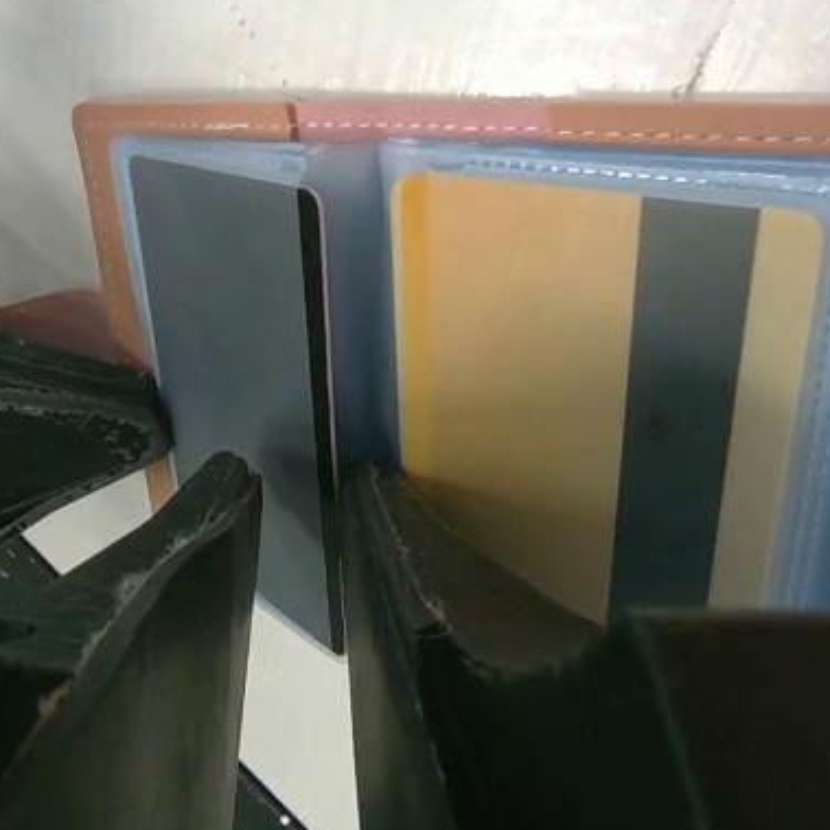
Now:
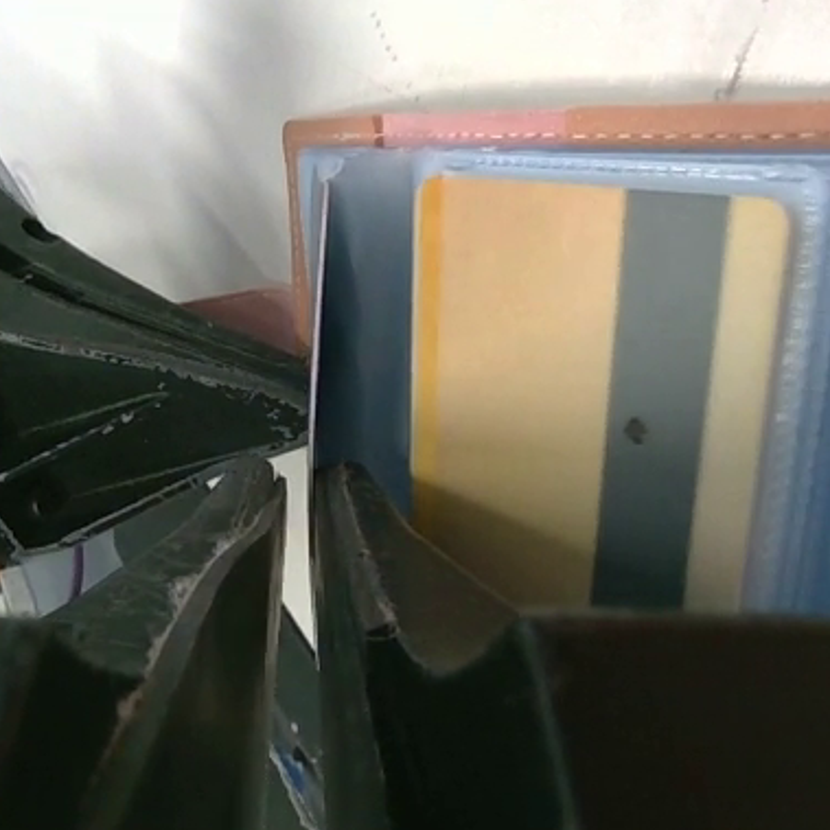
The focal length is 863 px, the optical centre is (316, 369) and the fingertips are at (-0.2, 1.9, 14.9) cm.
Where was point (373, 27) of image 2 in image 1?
out of view
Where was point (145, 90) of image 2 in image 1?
out of view
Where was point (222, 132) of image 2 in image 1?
out of view
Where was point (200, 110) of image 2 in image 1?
out of view
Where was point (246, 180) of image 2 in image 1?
[28, 169]
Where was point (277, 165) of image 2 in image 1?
[67, 152]
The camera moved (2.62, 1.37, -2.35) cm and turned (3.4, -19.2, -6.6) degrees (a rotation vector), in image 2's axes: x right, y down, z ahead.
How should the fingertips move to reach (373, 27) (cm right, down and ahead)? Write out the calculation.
Match in image 1: out of view, so can't triangulate
Depth ≈ 16.0 cm
Right of the camera = (x - centre x) × depth / focal length = (373 - 316) × 16.0 / 863 = 1.1 cm
Down from the camera = (y - centre y) × depth / focal length = (27 - 369) × 16.0 / 863 = -6.3 cm
Offset = (right, down, depth) - fingertips = (1.1, -6.3, 16.0) - (-0.2, 1.9, 14.9) = (1.3, -8.2, 1.1) cm
If I closed now, would that point be between the fingertips? no
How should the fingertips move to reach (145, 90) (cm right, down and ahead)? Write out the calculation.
Match in image 1: out of view, so can't triangulate
Depth ≈ 26.6 cm
Right of the camera = (x - centre x) × depth / focal length = (145 - 316) × 26.6 / 863 = -5.3 cm
Down from the camera = (y - centre y) × depth / focal length = (90 - 369) × 26.6 / 863 = -8.6 cm
Offset = (right, down, depth) - fingertips = (-5.3, -8.6, 26.6) - (-0.2, 1.9, 14.9) = (-5.1, -10.5, 11.7) cm
If I closed now, would that point be between the fingertips? no
